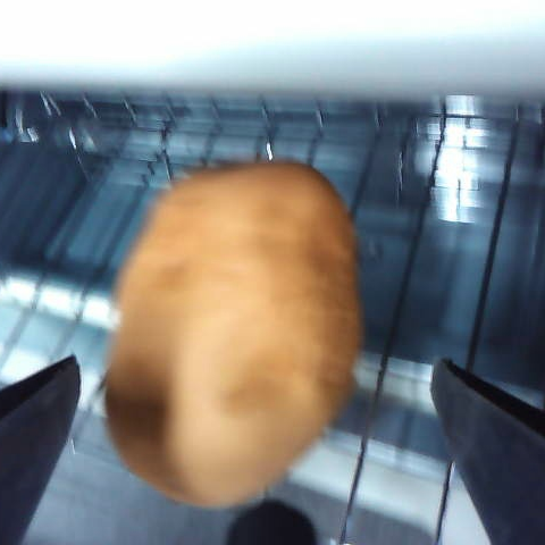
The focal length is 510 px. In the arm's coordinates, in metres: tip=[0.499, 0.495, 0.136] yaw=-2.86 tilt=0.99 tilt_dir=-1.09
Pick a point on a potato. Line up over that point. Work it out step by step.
Potato: at (234, 329)
Going straight down, the gripper lands at: (265, 369)
Offset right in the picture: about 0.005 m (as if seen from straight overhead; perspective puts the point's pixel left of the landing spot)
Offset up in the picture: about -0.008 m (as if seen from straight overhead; perspective puts the point's pixel above the landing spot)
Picture right, in the arm's axes = (cos(yaw), sin(yaw)) = (cos(-2.86), sin(-2.86)) = (-0.961, -0.278)
Picture up, in the arm's axes = (-sin(yaw), cos(yaw)) = (0.278, -0.961)
Move = offset right * picture right + offset up * picture up = 0.005 * (-0.961, -0.278) + (-0.008) * (0.278, -0.961) = (-0.007, 0.006) m
New position = tip + move = (0.499, 0.495) + (-0.007, 0.006) = (0.492, 0.501) m
Length of the move = sqrt((-0.007)^2 + 0.006^2) = 0.009 m
Lined up to begin with (within 0.02 m)? 0.009 < 0.02, so yes
